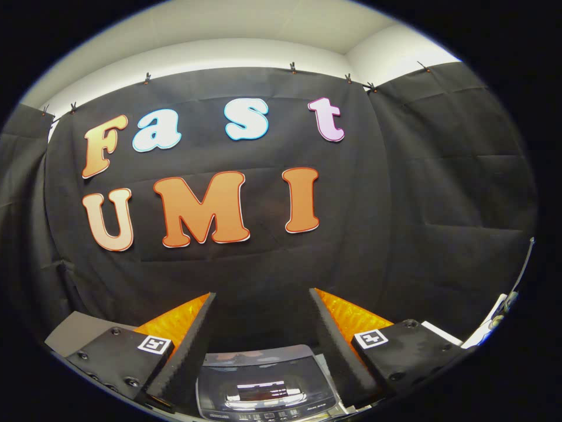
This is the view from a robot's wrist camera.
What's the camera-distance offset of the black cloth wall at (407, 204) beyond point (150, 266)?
Subtracting the depth of point (150, 266) from that of the black cloth wall at (407, 204) gives 0.293 metres.
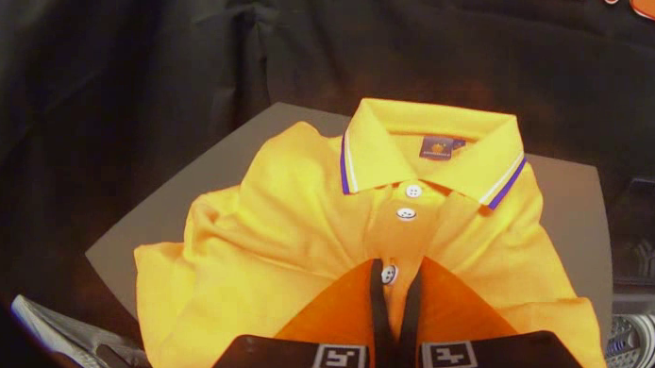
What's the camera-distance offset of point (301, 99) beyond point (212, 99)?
Subtracting the depth of point (212, 99) from that of point (301, 99) gives 0.133 metres.
